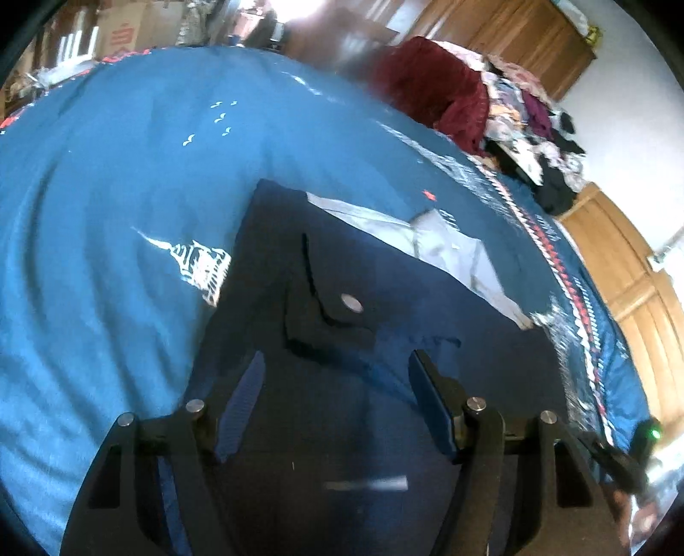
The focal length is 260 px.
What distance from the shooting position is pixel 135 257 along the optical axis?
0.13m

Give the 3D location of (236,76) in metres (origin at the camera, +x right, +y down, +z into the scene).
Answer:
(-0.189, -0.377, 0.339)

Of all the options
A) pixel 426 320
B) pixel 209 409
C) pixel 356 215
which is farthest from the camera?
pixel 356 215

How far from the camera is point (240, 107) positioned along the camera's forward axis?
0.29m

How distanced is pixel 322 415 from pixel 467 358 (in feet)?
0.52

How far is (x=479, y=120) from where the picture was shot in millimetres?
1087

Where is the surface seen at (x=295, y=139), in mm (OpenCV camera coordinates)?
(-59, -189, 303)

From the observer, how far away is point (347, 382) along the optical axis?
6.27 inches

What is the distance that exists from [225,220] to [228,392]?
150 mm

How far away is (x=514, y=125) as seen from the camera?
114.2cm

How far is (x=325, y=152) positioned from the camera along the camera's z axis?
321 millimetres

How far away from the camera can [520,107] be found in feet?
3.50

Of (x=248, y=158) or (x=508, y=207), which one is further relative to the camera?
(x=508, y=207)

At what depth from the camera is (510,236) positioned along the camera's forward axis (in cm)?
57.0

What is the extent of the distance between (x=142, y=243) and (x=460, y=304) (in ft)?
0.95

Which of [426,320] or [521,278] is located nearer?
[426,320]

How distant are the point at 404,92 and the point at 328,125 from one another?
1.06 meters

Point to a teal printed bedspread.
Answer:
[107, 257]
